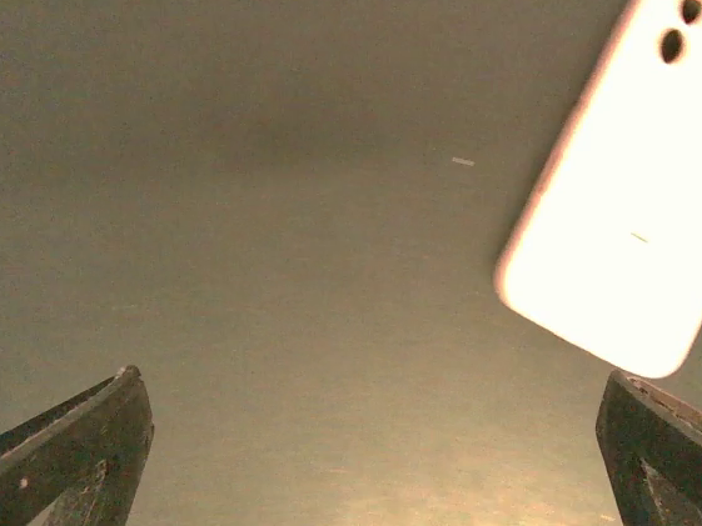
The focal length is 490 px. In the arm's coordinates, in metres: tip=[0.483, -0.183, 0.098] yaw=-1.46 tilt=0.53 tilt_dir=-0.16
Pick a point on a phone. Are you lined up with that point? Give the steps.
Phone: at (622, 246)
Where the gripper would land: (339, 338)
Error right in the image ≈ 0.104 m
Error up in the image ≈ 0.035 m
Image right, in the arm's axes = (cos(yaw), sin(yaw)) = (cos(-1.46), sin(-1.46)) = (0.111, -0.994)
Image up, in the arm's axes = (-sin(yaw), cos(yaw)) = (0.994, 0.111)
Move = error right * image right + error up * image up = 0.104 * (0.111, -0.994) + 0.035 * (0.994, 0.111) = (0.046, -0.099) m
New position = tip + move = (0.483, -0.183) + (0.046, -0.099) = (0.529, -0.282) m
Distance to move = sqrt(0.046^2 + (-0.099)^2) = 0.109 m
Lined up (within 0.02 m)? 0.109 >= 0.02, so no
